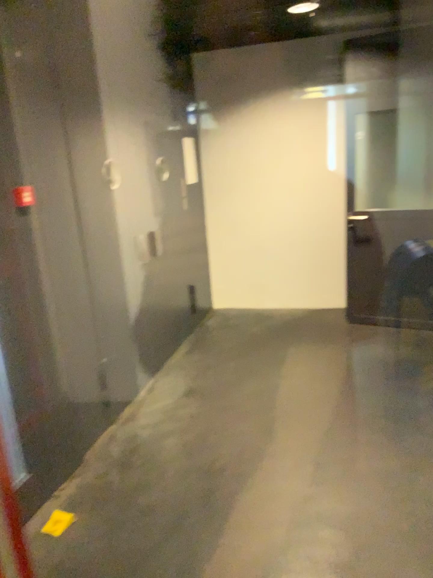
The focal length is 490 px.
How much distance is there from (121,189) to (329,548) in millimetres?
2512

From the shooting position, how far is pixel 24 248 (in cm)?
230

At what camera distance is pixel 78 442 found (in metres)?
2.81

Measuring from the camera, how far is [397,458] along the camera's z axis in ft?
8.31

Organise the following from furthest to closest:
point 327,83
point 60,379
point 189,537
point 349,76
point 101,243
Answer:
point 327,83, point 349,76, point 101,243, point 60,379, point 189,537

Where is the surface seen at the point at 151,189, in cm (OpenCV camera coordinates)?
(-53, -77, 400)

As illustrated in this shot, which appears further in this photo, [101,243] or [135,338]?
[135,338]

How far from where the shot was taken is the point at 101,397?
3135 mm

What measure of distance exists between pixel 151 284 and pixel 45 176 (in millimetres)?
1523

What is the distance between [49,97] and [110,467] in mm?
2041

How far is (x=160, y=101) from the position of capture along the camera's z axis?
4.20m

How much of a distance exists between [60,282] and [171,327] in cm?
168

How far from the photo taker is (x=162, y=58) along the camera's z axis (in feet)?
13.8

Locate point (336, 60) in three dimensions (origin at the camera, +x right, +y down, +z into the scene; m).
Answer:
(1.07, -1.97, 4.32)

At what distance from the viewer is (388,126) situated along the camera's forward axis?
14.1ft

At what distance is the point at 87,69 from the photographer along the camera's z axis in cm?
296

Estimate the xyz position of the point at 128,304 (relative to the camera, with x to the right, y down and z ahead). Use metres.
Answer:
(-0.62, 0.16, 3.43)

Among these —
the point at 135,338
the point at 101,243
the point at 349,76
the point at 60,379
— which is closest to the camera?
the point at 60,379

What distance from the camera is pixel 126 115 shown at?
11.4 feet

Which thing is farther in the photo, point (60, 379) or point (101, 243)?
point (101, 243)

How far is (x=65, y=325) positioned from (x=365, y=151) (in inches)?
123

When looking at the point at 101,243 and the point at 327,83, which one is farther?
the point at 327,83

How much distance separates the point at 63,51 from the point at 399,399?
2884 millimetres
